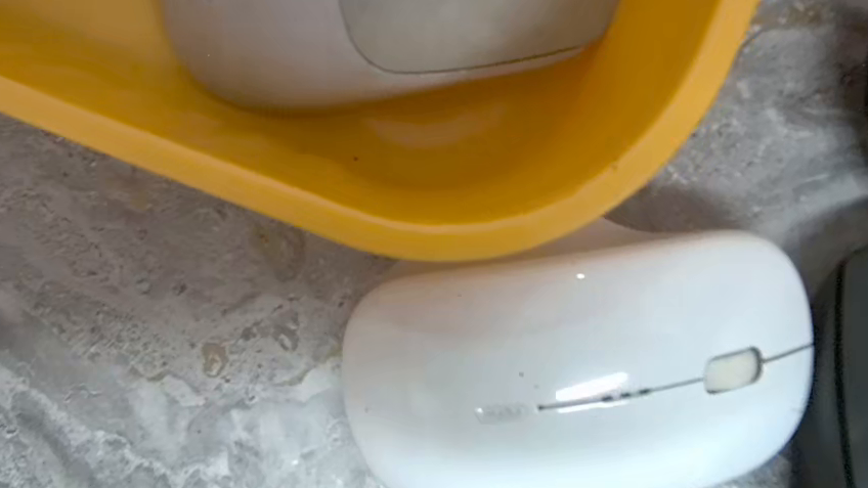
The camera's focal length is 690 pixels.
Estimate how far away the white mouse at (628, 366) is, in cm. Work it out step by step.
Actual size ≈ 11.0 cm
Edges: (351, 426), (812, 327)
Apparent size = √((812 − 351)² + (426 − 327)²) = 472 px
Depth = focal length × actual size / apparent size = 690 × 11.0 / 472 = 16.1 cm
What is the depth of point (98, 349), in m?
0.187
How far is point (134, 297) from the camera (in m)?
0.186
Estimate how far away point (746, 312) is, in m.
0.156
